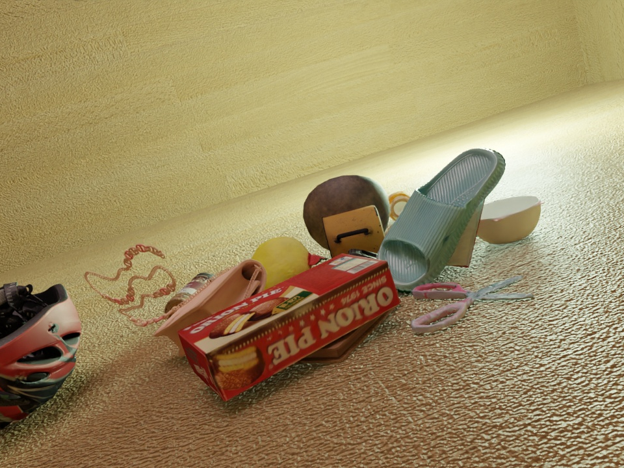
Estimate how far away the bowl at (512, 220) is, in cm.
91.9
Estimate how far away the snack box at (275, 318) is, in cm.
69.3
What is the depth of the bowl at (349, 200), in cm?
109.1
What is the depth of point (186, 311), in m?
0.731
